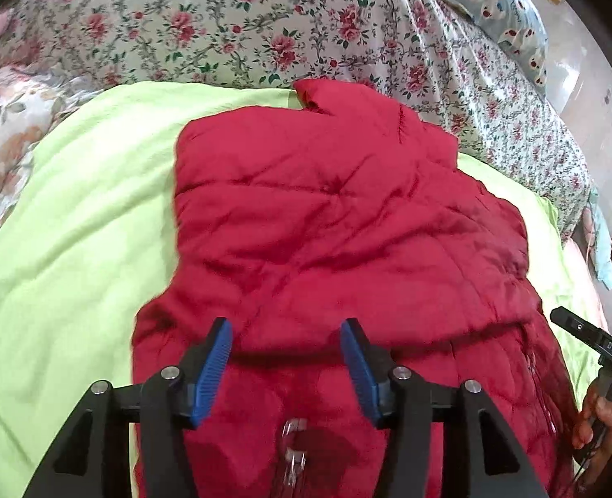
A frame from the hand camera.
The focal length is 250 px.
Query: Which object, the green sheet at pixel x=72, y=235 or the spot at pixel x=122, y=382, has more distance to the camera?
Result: green sheet at pixel x=72, y=235
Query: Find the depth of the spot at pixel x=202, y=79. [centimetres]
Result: 28.1
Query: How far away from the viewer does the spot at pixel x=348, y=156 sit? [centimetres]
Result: 15.4
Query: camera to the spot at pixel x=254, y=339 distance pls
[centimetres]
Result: 11.6
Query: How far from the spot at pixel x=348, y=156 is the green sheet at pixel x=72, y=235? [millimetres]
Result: 230
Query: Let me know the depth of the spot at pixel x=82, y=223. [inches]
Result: 6.2
